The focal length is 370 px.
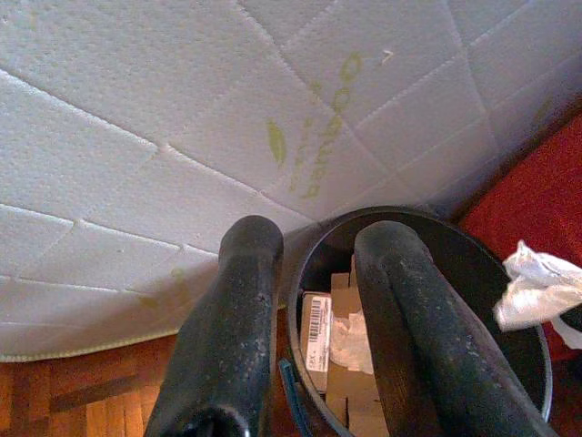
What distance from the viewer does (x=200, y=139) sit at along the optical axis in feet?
0.839

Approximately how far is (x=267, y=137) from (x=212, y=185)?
65 mm

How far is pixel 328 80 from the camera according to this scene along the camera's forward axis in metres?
0.244

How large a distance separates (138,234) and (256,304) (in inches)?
11.82

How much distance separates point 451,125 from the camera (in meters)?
0.333

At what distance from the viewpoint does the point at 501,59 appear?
27.6cm

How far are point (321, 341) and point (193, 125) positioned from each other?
316 millimetres

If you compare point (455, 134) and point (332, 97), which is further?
point (455, 134)

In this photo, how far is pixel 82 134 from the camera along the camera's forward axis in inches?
8.78

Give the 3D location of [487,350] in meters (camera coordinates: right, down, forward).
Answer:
(0.031, 0.021, 0.058)

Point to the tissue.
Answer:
(537,286)

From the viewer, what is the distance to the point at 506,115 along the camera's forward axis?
1.133 feet

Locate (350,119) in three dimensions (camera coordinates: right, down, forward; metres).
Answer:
(0.044, -0.078, 0.285)

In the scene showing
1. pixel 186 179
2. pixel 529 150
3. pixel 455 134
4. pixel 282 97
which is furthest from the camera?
pixel 529 150

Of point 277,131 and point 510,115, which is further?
point 510,115

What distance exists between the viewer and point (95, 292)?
0.413 meters

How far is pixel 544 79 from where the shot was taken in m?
0.314

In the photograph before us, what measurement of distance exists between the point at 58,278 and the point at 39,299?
0.055m
